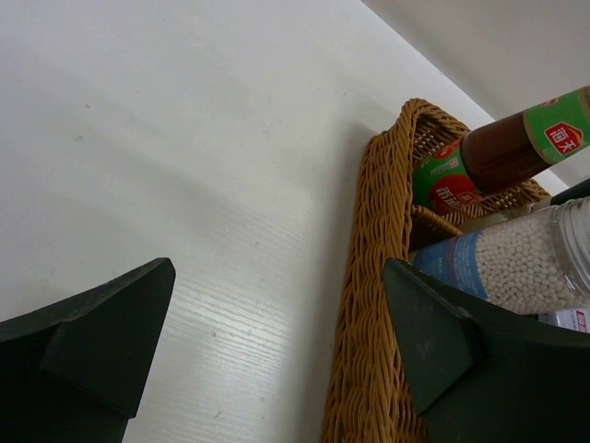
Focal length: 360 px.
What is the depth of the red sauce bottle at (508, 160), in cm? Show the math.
Real span ≈ 4.7 cm
Opposite edges: (492, 123), (518, 183)
Span in the image = √((518 − 492)² + (183 − 123)²) = 65 px
Distance from the camera = focal length × real span / span in the image = 360 × 4.7 / 65 = 26.0 cm
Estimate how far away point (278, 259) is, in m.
0.263
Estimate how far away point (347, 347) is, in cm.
24.6
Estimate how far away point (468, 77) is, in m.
0.532
